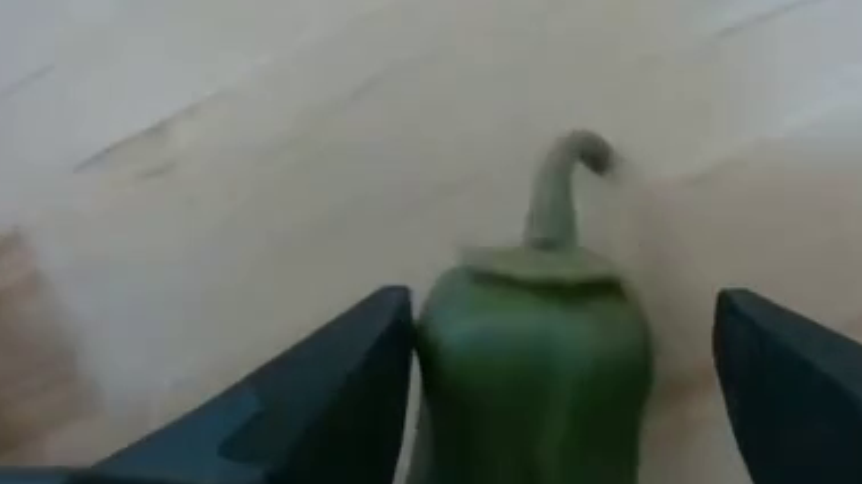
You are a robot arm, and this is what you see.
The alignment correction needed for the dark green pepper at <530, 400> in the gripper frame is 0.006 m left and 0.006 m down.
